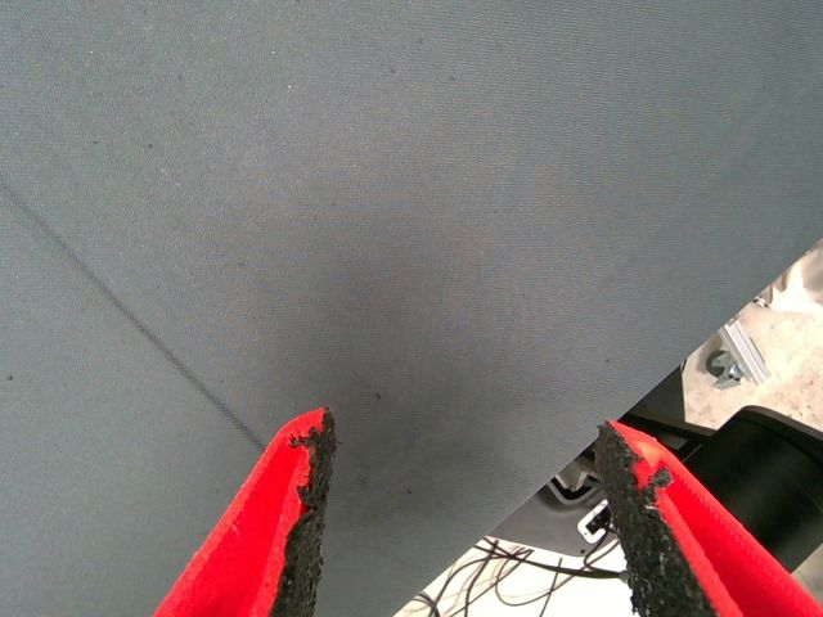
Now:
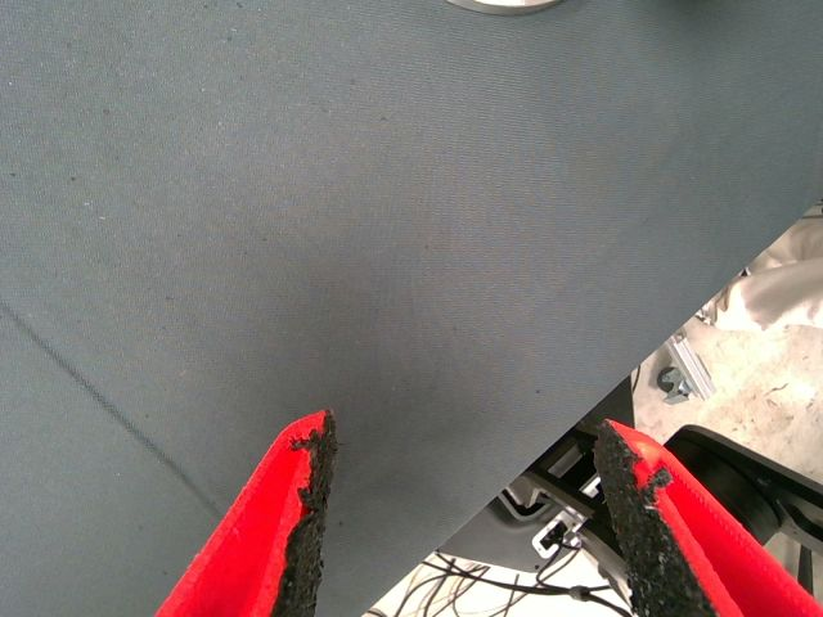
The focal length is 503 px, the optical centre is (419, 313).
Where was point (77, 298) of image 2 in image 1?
[155, 265]
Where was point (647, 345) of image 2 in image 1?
[722, 313]
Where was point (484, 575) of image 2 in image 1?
[528, 557]
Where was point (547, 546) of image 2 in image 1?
[593, 531]
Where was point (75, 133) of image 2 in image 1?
[151, 99]
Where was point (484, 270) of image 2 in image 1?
[553, 235]
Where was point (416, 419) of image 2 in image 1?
[484, 388]
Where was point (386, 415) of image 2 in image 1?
[454, 384]
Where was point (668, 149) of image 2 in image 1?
[748, 104]
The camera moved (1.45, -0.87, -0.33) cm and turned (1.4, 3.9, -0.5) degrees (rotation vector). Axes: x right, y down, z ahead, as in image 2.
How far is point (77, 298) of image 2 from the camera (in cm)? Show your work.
Same point in image 1: (155, 265)
Lens distortion: small
Corrected for the turn = (155, 265) rotated by (-1.4, -3.9, 0.5) degrees = (111, 273)
Parallax in x = 111 - 77 = 34 px
Pixels from centre = 111 - 419 = -308 px
Depth = (focal length * move right - pixels from centre * move ahead) / parallax = (503 * 1.45 - (-308) * (-0.33)) / 34 = (729.35 - 101.64) / 34 = 627.71 / 34 = 18.5 cm
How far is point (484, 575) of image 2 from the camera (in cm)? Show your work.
Same point in image 1: (528, 557)
Lens distortion: small
Corrected for the turn = (528, 557) rotated by (-1.4, -3.9, 0.5) degrees = (492, 570)
Parallax in x = 492 - 484 = 8 px, too small to triangulate
Estimated depth ~ 92.7 cm
